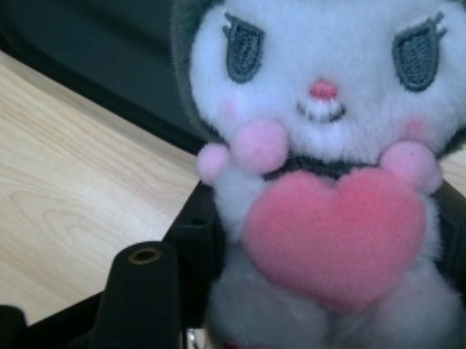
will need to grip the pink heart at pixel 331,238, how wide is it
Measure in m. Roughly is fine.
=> 0.03m.
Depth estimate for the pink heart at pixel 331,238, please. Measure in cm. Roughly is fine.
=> 7cm.
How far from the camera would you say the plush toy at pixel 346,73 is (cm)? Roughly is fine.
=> 7cm.
